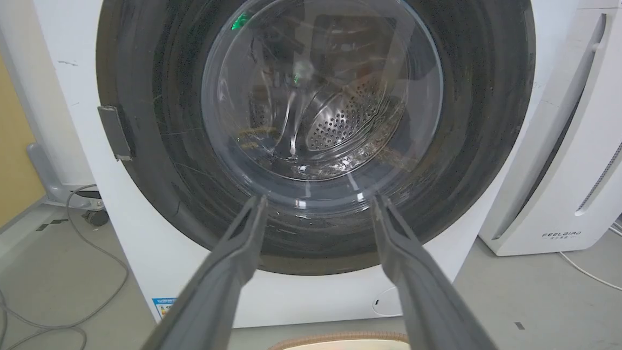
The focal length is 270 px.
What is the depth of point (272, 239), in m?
0.40
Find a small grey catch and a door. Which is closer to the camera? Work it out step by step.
Small grey catch: at (113, 132), depth ~ 28.1 cm
Door: at (315, 108), depth ~ 38.5 cm
Comparison: 28.1 < 38.5
Closer to the camera: small grey catch
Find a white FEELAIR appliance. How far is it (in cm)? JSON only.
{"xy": [575, 135], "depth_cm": 57.9}
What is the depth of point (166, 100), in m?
0.29
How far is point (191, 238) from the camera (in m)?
0.38
